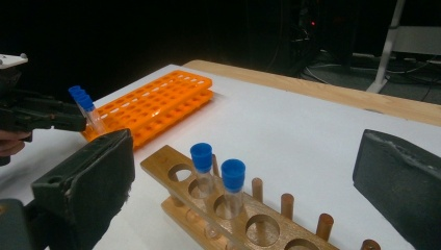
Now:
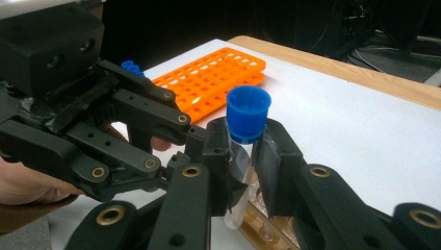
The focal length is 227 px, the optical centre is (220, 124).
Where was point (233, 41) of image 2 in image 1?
[187, 65]
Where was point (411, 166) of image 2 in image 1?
[335, 154]
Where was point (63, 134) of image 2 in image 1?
out of view
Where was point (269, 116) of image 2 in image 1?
[218, 127]
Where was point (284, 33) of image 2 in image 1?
[241, 57]
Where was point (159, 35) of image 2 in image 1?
[118, 66]
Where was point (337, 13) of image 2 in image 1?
[284, 36]
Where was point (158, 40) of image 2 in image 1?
[118, 70]
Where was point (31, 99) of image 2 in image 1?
out of view
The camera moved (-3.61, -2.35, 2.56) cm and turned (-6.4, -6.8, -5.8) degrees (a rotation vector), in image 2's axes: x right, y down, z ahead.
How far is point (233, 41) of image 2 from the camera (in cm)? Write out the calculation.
Same point in image 1: (187, 65)
Lens distortion: small
Corrected for the turn = (187, 65) rotated by (6.4, 6.8, 5.8) degrees = (221, 36)
Parallax in x = 221 - 233 = -12 px
Pixels from centre = 221 - 220 = 1 px
Depth = (focal length * move right - pixels from centre * move ahead) / parallax = (227 * (-3.61) - 1 * 2.56) / (-12) = (-819.47 - 2.56) / (-12) = -822.03 / (-12) = 68.5 cm
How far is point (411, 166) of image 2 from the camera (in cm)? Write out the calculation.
Same point in image 1: (335, 154)
Lens distortion: small
Corrected for the turn = (335, 154) rotated by (6.4, 6.8, 5.8) degrees = (367, 143)
Parallax in x = 367 - 411 = -44 px
Pixels from centre = 367 - 220 = 147 px
Depth = (focal length * move right - pixels from centre * move ahead) / parallax = (227 * (-3.61) - 147 * 2.56) / (-44) = (-819.47 - 376.32) / (-44) = -1195.79 / (-44) = 27.2 cm
